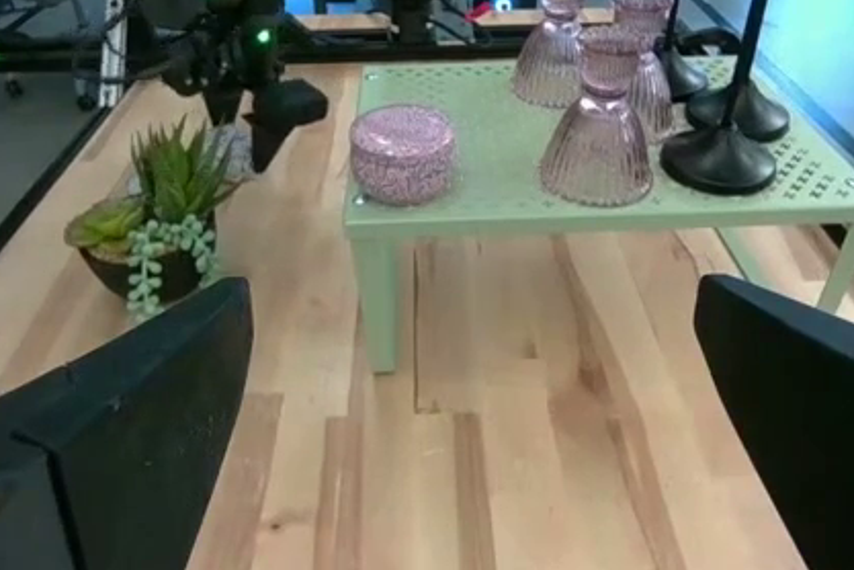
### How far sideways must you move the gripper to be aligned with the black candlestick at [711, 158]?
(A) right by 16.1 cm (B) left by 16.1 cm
A

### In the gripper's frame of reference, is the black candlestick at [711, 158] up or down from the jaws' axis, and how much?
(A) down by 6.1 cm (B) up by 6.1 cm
A

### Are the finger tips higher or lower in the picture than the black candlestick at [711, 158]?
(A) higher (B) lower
B

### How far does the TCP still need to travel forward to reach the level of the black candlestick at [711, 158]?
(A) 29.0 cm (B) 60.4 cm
A

